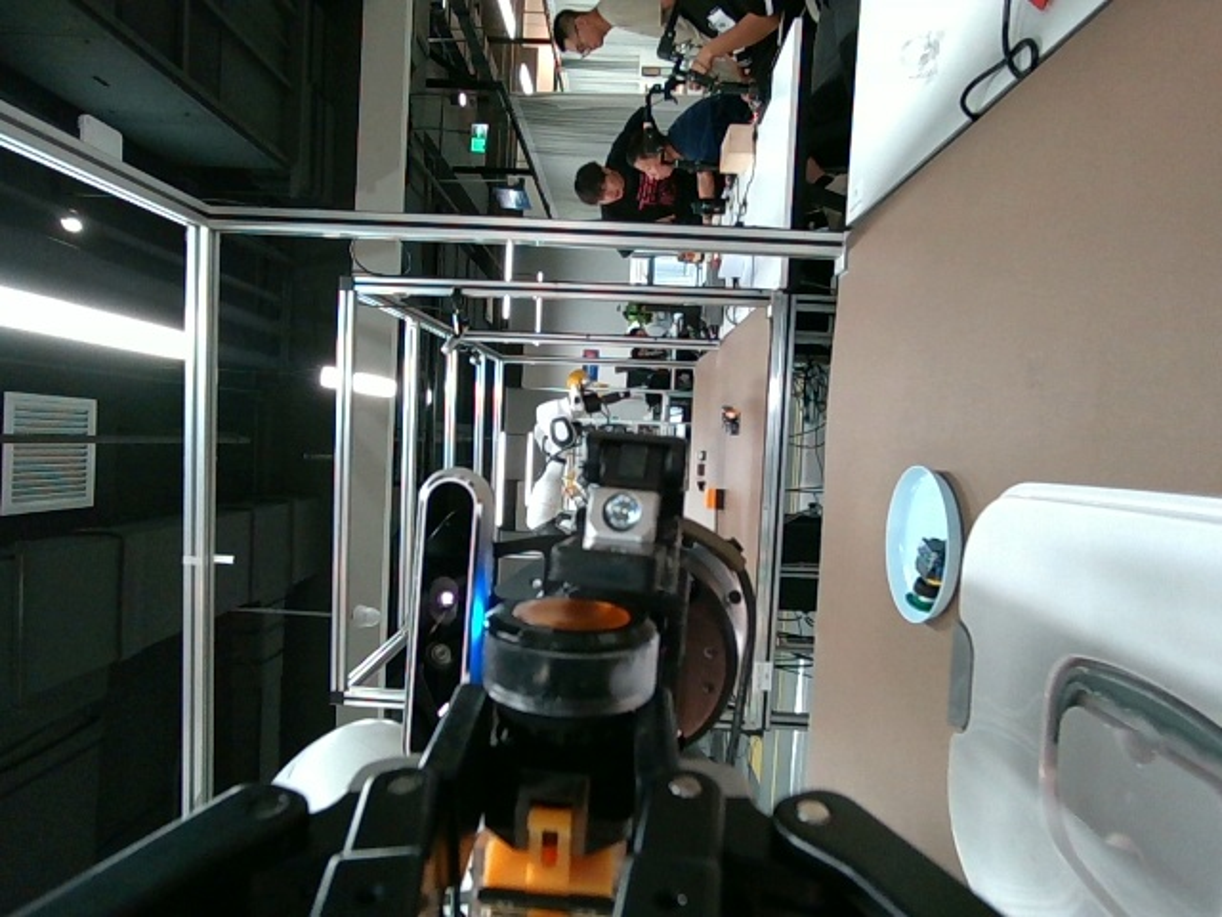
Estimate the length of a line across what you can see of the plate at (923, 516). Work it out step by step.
True size ≈ 17.6 cm
Opposite edges: (924, 469), (924, 621)
Apparent size = 621 − 469 = 152 px
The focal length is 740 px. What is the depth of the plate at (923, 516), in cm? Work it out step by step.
Depth = focal length × true size / apparent size = 740 × 17.6 / 152 = 85.7 cm
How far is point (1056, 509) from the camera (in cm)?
34.2
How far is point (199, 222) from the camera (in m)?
1.290
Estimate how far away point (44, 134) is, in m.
1.001
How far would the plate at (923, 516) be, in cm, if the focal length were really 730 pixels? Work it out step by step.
Depth = focal length × true size / apparent size = 730 × 17.6 / 152 = 84.5 cm
